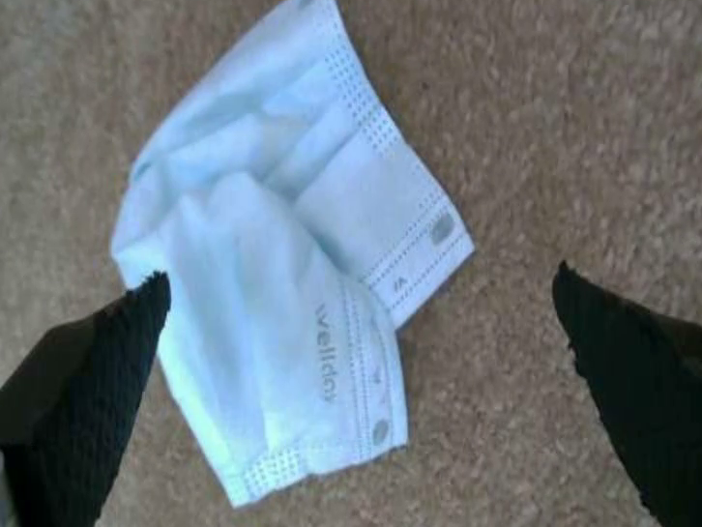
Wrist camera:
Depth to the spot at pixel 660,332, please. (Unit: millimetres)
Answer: ~91 mm
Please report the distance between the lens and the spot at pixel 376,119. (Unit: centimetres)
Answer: ~15 cm
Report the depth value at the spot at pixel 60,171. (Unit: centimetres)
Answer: ~18 cm
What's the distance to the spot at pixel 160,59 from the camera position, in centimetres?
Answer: ~17 cm
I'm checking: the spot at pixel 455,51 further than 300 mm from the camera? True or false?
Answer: False
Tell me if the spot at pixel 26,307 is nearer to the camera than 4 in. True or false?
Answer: False
